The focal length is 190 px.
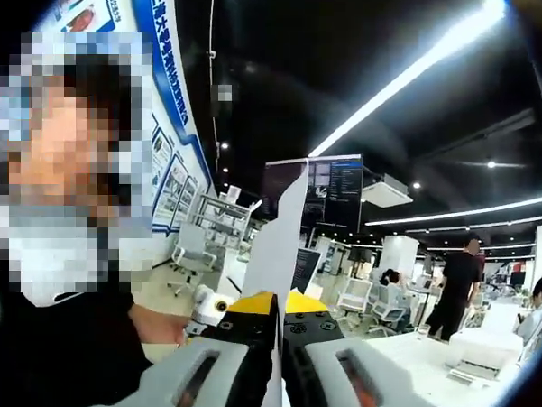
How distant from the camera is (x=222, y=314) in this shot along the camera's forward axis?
0.933 ft

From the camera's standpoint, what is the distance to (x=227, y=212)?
16.428 ft

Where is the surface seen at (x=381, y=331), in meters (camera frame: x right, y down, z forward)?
(1.892, 2.204, 2.288)

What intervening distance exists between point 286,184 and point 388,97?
4.171ft

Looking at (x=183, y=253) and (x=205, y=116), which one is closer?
(x=183, y=253)

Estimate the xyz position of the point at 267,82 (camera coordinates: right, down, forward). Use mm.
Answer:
(-58, -1584, 2123)

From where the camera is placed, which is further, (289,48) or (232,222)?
(232,222)

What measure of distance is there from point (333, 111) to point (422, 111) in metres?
1.22

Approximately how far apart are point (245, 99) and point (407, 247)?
590.7cm

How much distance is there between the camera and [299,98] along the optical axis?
7.373 feet

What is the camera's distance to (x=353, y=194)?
30.01 inches

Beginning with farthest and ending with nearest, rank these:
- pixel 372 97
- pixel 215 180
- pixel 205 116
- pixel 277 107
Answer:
1. pixel 215 180
2. pixel 205 116
3. pixel 277 107
4. pixel 372 97

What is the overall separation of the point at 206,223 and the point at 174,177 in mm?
2253

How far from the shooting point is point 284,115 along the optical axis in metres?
2.65

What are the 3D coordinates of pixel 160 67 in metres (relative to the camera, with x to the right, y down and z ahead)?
(-0.998, -1.226, 1.155)

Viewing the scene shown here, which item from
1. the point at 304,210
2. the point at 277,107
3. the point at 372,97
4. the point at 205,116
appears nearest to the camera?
the point at 304,210

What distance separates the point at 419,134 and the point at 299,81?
1.75 m

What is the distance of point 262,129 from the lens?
315.5cm

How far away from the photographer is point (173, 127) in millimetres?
2088

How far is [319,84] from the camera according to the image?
1906mm

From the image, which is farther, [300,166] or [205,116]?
[205,116]

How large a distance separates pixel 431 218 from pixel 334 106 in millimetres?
3613

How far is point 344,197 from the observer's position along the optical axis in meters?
0.79
